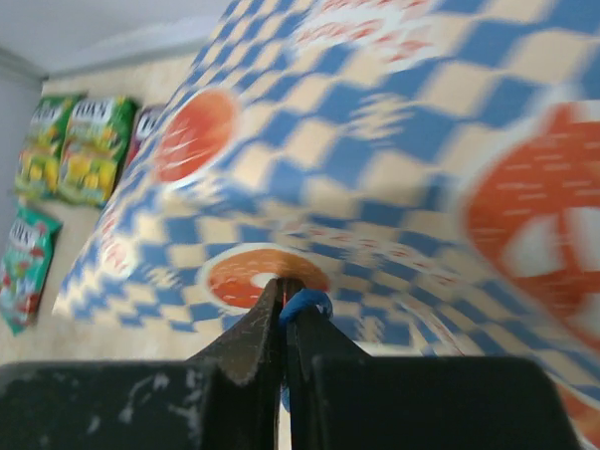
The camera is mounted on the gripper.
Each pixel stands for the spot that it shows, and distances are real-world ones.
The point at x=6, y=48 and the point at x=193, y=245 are 75.4 cm apart.
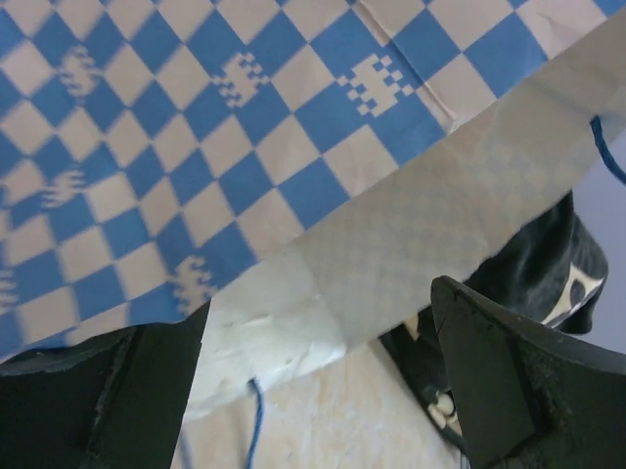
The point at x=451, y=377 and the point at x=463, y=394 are 1.1 cm apart.
